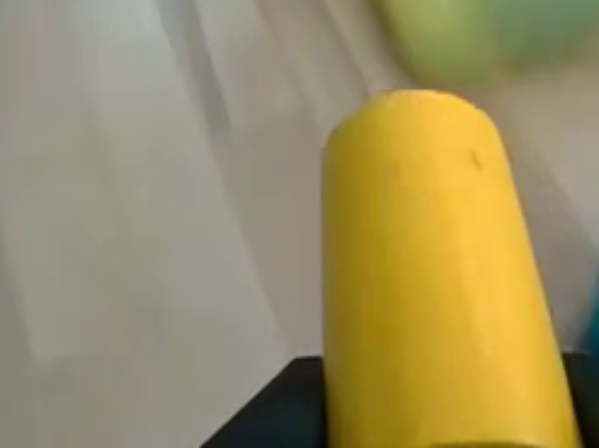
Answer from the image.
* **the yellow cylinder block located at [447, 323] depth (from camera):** 87 mm
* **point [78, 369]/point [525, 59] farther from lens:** point [525, 59]
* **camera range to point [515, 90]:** 378 mm
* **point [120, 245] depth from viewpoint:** 335 mm
